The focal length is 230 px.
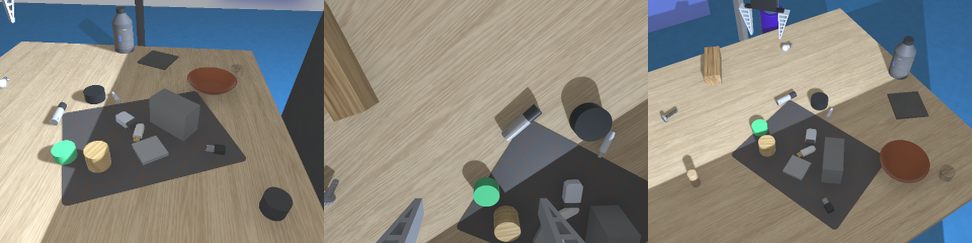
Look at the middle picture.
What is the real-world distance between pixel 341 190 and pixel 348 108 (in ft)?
0.606

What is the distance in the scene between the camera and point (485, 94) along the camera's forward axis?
33.3 centimetres

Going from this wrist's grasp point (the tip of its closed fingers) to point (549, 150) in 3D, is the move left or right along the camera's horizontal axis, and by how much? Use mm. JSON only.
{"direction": "right", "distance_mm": 105}

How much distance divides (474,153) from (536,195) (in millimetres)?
135

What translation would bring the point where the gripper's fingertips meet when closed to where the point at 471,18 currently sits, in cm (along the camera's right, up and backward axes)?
(-1.5, 18.5, -15.4)

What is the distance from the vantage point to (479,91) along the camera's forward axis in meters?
0.331

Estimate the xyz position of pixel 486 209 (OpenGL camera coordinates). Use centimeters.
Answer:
(0.1, -15.8, -41.2)

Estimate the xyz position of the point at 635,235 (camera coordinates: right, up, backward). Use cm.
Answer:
(22.7, -17.3, -34.7)

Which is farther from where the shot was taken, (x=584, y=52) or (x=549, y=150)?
(x=549, y=150)

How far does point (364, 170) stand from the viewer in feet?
1.253

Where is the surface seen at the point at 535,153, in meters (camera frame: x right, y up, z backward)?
(0.079, -0.053, -0.369)

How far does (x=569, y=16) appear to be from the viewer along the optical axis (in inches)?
11.56

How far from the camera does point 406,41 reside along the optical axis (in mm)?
306

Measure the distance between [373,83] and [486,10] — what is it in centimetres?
18.8

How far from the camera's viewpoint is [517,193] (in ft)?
1.306

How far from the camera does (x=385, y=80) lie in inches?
12.80

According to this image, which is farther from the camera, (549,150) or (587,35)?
(549,150)

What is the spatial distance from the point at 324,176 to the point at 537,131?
0.363 meters

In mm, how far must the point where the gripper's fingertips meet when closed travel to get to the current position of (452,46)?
231

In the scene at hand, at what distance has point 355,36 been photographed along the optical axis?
0.303 m

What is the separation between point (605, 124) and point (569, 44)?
0.122 m

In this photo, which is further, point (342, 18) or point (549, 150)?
point (549, 150)

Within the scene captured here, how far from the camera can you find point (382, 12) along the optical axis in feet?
0.959

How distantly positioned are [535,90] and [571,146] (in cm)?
11.0
